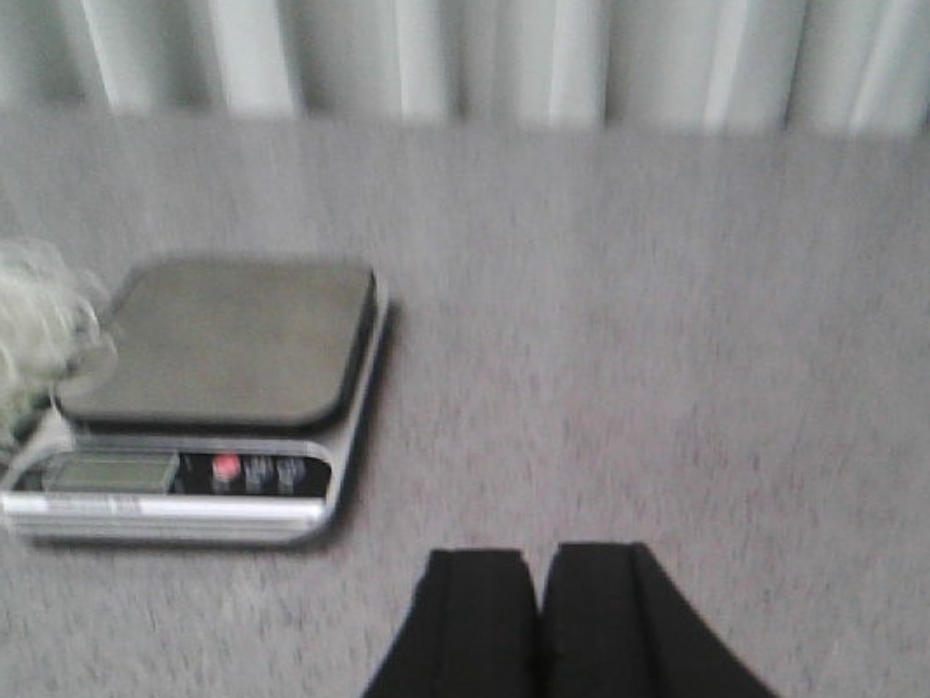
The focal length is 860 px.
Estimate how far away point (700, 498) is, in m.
0.414
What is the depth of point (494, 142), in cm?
72.0
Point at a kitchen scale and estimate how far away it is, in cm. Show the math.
Location: (208, 433)
Edge pixels: (53, 398), (364, 405)
Span in pixels = √((364 − 53)² + (405 − 398)²) = 311 px
Physical span ≈ 14.3 cm
Distance from the camera = focal length × physical span / span in pixels = 860 × 14.3 / 311 = 39.5 cm
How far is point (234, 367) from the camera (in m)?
0.429
